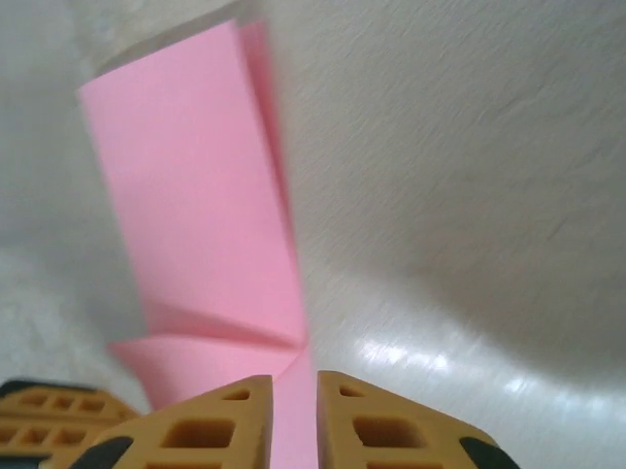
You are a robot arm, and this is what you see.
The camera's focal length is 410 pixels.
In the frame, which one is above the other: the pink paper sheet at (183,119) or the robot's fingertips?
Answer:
In the frame, the pink paper sheet at (183,119) is above the robot's fingertips.
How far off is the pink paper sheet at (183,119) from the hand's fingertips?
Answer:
Around 10.4 cm, I'd say.
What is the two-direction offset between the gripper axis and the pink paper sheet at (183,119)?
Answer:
The gripper should go 4.2 cm left and 4.7 cm up.
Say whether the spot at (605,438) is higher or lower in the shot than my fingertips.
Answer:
The spot at (605,438) is lower in the shot.
